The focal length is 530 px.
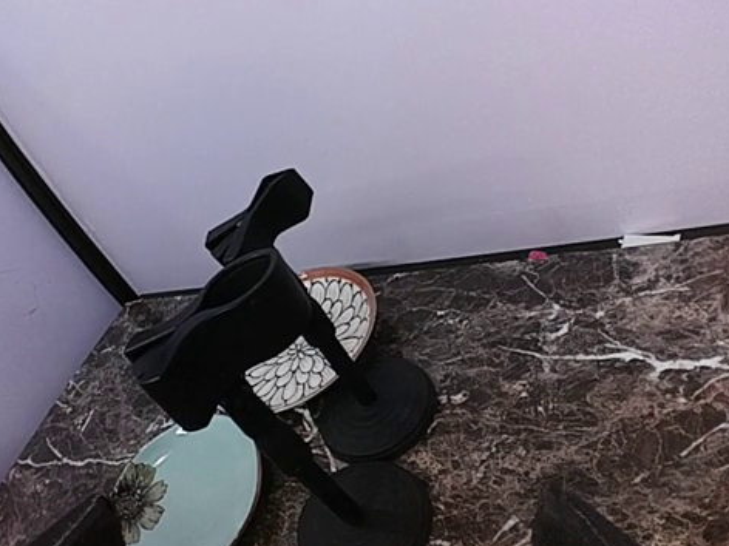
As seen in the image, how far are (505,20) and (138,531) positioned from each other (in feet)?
1.922

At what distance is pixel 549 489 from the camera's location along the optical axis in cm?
34.2

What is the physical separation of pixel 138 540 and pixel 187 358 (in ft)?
1.094

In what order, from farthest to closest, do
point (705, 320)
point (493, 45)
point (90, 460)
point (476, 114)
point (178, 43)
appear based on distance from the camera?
point (90, 460) → point (178, 43) → point (476, 114) → point (493, 45) → point (705, 320)

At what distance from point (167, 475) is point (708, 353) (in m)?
0.518

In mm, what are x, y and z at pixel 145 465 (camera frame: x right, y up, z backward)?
(-235, -211, -517)

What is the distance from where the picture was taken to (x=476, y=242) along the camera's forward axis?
1.909ft

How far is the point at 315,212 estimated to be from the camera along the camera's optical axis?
62.8cm

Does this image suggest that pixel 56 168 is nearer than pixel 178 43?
No

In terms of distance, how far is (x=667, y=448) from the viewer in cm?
32.0

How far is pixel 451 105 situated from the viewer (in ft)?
1.558

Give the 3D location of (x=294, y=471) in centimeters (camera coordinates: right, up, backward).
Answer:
(-4.2, -12.3, -31.1)

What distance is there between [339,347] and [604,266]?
0.267 meters

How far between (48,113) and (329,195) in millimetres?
449

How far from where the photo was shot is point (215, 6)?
1.545ft

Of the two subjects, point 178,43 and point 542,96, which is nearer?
point 542,96

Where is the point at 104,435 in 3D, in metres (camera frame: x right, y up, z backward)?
(-0.337, -0.216, -0.612)

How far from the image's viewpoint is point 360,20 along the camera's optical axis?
1.450 feet

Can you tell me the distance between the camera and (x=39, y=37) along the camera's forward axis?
0.559 meters

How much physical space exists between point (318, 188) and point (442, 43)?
23.3cm

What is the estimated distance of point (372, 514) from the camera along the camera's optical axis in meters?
0.370

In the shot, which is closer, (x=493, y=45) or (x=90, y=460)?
(x=493, y=45)

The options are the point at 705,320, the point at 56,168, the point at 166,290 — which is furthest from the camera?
the point at 166,290
